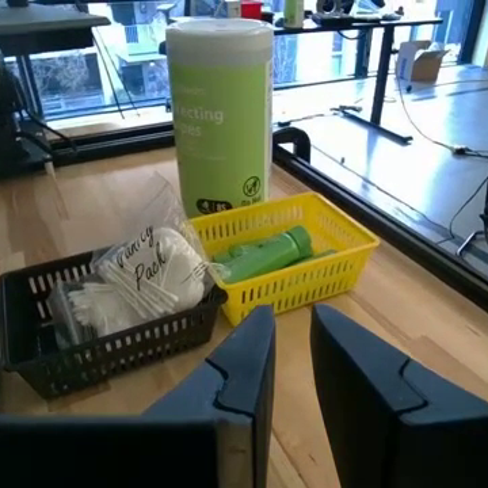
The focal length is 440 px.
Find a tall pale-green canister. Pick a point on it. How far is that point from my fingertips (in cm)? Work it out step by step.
Where the fingertips would meet: pixel (299, 320), depth ≈ 10.9 cm
Tall pale-green canister: pixel (218, 48), depth ≈ 39.0 cm
Forward = object depth − fingertip depth = 39.0 − 10.9 = 28.1 cm
Right of the fingertips ≈ -4.4 cm
Down from the fingertips ≈ -19.3 cm
Total distance = √(forward² + right² + down²) = √(28.1² + (-4.4)² + (-19.3)²) = 34.4 cm
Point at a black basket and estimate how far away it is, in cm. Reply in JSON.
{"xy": [60, 372], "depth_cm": 29.7}
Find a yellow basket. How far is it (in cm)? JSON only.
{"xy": [292, 286], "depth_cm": 37.1}
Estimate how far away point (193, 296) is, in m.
0.322
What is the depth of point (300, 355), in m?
0.353
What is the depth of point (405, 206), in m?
2.340
